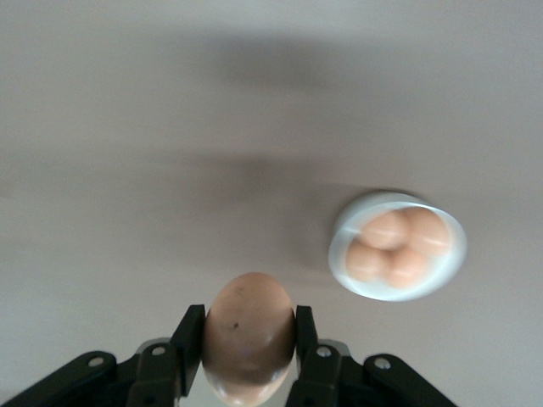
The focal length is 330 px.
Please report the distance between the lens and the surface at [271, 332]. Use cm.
Measured from the camera, the surface at [271, 332] is 13.5 cm away.

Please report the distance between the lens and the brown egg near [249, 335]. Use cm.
Measured from the camera, the brown egg near [249, 335] is 13.2 cm away.

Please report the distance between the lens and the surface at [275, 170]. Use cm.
Measured from the camera, the surface at [275, 170] is 32.9 cm away.

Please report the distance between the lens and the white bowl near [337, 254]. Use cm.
Measured from the camera, the white bowl near [337, 254] is 35.1 cm away.

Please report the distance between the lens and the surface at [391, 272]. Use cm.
Measured from the camera, the surface at [391, 272] is 33.5 cm away.

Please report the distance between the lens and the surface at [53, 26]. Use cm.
Measured from the camera, the surface at [53, 26] is 26.8 cm away.

